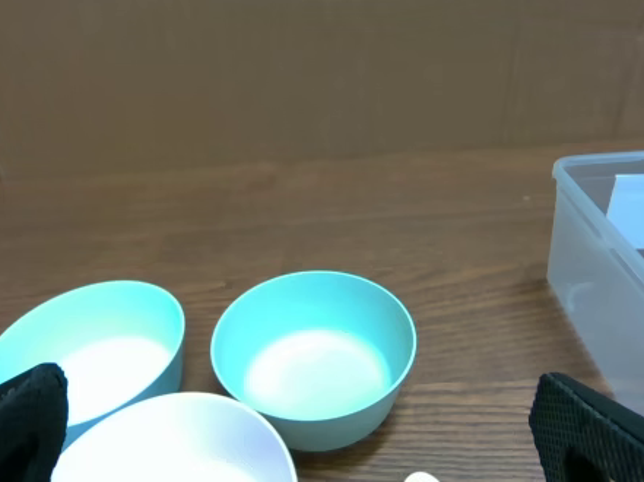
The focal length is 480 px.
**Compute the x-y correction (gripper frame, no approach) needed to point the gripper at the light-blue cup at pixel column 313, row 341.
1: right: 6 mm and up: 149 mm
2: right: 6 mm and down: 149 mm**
2

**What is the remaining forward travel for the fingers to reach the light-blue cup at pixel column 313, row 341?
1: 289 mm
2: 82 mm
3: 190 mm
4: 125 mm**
3

